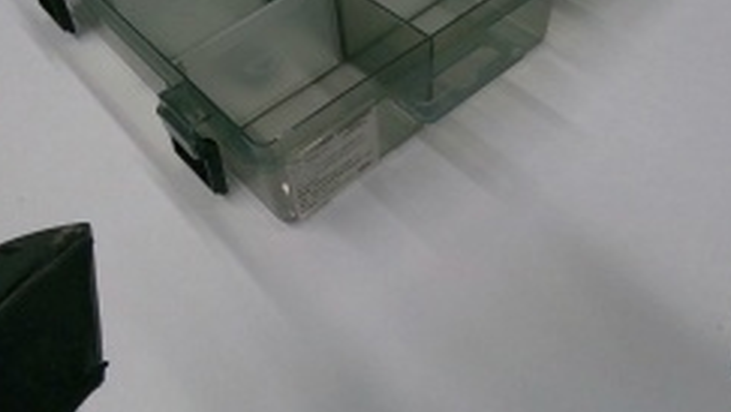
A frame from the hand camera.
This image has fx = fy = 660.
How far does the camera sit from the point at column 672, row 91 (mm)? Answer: I'd estimate 234 millimetres.
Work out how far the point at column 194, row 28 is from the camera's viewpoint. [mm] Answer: Looks like 256 millimetres.
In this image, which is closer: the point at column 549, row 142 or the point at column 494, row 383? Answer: The point at column 494, row 383 is nearer the lens.
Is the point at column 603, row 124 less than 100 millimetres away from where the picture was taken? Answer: no
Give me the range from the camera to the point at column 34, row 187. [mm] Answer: The point at column 34, row 187 sits about 231 millimetres away.
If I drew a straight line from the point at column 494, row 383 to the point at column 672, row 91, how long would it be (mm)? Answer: Best guess: 128 millimetres.
